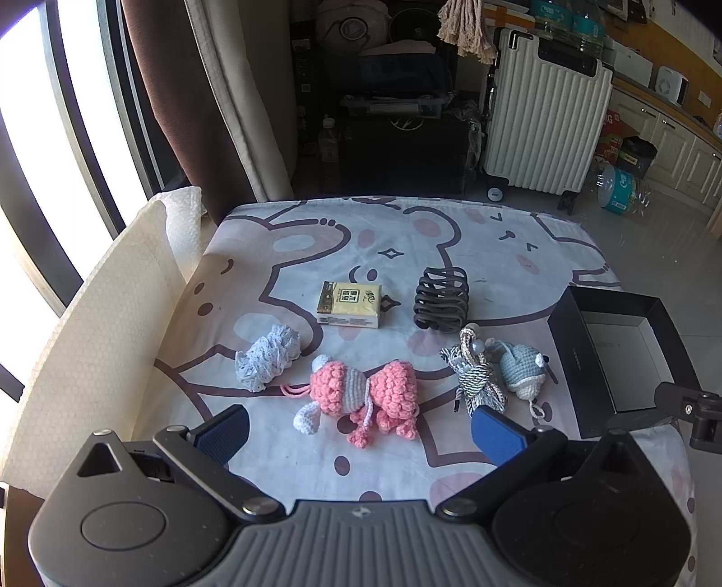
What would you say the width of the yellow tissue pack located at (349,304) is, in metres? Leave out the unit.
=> 0.074
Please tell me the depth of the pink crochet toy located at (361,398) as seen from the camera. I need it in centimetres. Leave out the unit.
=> 31.7
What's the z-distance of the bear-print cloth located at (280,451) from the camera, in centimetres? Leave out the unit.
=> 31.7
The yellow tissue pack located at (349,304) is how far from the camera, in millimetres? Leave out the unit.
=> 396
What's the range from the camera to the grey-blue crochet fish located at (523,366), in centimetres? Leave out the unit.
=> 32.5
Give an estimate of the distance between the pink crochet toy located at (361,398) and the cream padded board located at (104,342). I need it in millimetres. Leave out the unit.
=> 282
